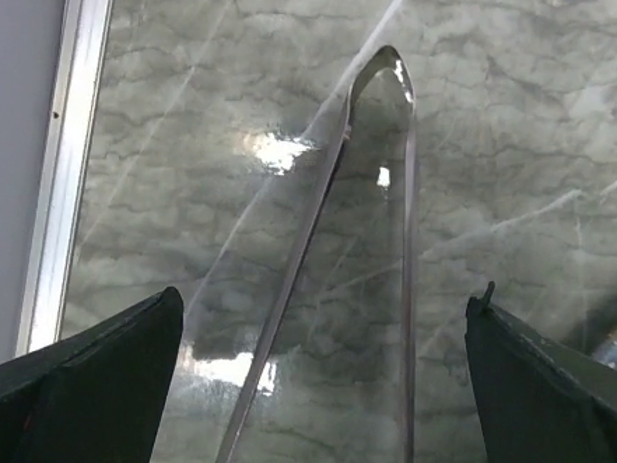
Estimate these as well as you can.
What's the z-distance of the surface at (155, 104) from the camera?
Maybe 7.0 in.
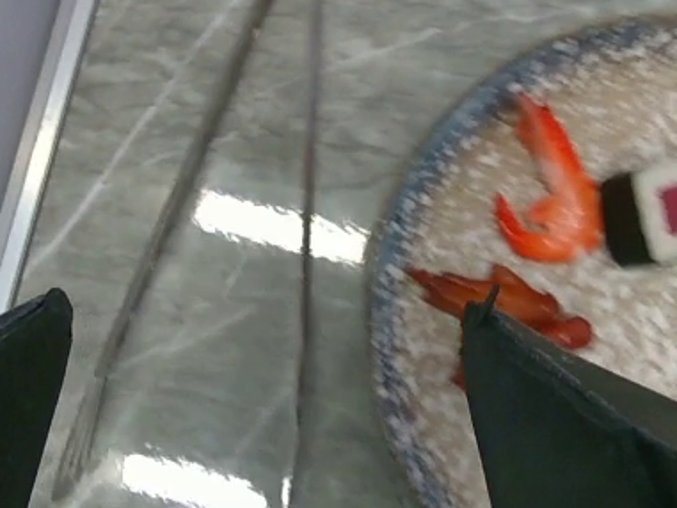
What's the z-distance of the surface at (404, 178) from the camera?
Maybe 12.0 in.
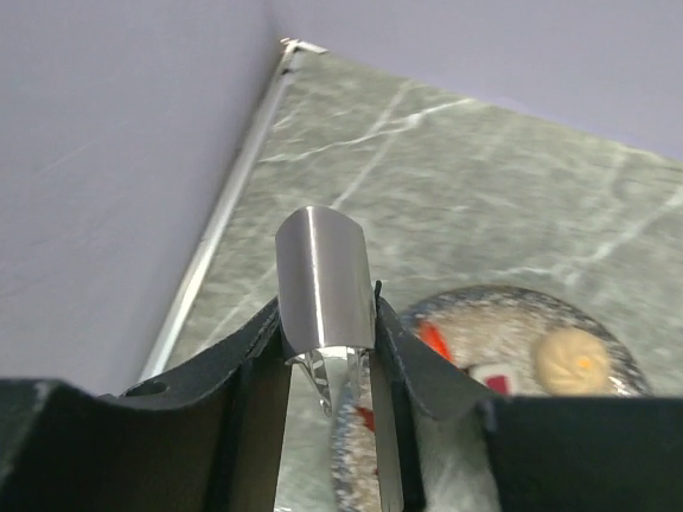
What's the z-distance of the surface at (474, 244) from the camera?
Maybe 17.1 in.
